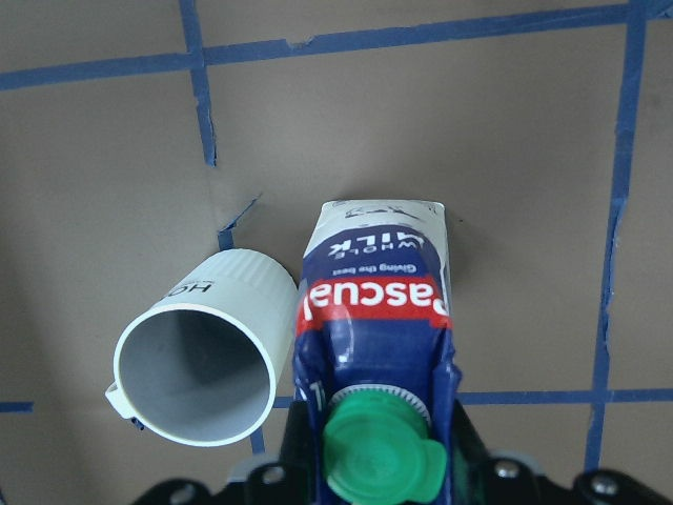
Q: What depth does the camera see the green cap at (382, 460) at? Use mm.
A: About 132 mm.
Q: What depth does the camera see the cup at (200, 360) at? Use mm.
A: About 315 mm.
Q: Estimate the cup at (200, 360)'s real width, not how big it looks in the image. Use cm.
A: roughly 7.6 cm
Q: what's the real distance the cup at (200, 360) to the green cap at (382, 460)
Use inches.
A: Approximately 8.2 in.
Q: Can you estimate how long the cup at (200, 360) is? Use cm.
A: I'd guess 11.6 cm.
